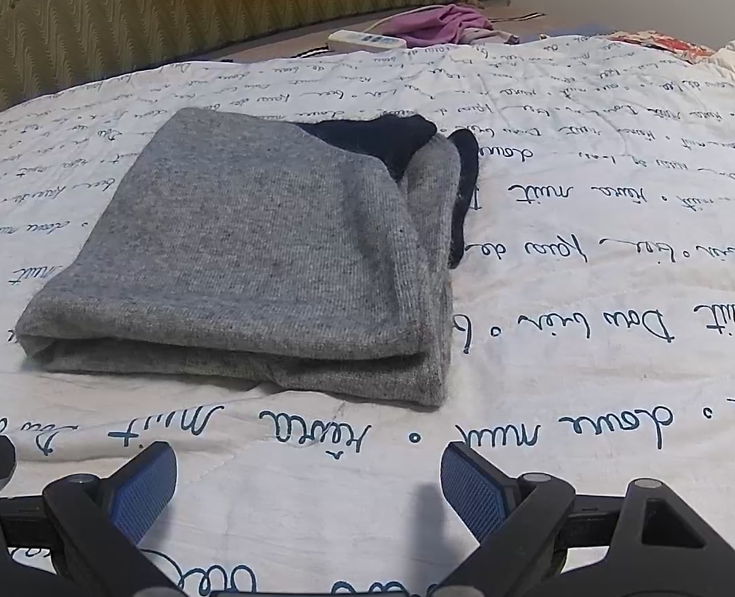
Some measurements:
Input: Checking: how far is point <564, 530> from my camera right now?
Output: 8.4 cm
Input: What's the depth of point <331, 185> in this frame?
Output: 28.6 cm
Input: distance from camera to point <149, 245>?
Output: 25.1 cm
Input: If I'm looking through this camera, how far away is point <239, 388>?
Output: 20.7 cm
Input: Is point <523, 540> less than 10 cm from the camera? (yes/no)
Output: Yes
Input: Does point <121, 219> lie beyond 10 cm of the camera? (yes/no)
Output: Yes
